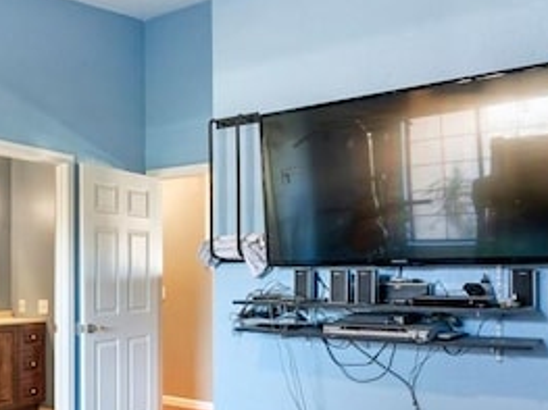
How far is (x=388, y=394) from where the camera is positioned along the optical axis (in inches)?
110

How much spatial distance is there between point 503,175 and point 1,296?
14.1ft

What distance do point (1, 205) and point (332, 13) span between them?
3.58 metres

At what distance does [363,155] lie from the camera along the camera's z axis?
275 cm

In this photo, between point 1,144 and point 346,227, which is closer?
point 346,227

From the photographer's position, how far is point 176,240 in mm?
5725

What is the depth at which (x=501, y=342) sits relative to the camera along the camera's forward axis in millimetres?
2509

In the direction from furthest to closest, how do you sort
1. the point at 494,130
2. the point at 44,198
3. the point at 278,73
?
the point at 44,198 → the point at 278,73 → the point at 494,130

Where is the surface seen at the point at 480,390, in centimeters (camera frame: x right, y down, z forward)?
(80, 75, 264)

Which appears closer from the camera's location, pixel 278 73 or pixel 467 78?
pixel 467 78

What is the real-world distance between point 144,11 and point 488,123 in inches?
108

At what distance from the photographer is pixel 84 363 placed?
377cm

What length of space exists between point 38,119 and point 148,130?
999 mm

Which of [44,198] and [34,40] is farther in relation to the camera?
[44,198]

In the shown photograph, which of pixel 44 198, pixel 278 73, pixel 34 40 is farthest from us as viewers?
pixel 44 198

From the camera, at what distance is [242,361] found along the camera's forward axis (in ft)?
10.3

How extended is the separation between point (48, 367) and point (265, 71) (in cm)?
329

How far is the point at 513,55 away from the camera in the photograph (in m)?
2.71

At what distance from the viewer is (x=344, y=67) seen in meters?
3.03

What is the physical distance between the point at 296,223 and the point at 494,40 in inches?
41.0

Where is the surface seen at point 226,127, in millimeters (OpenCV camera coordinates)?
(-271, -388, 3269)

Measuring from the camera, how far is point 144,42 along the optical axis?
4.62m

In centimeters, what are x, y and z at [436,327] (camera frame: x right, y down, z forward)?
(61, 49, 257)
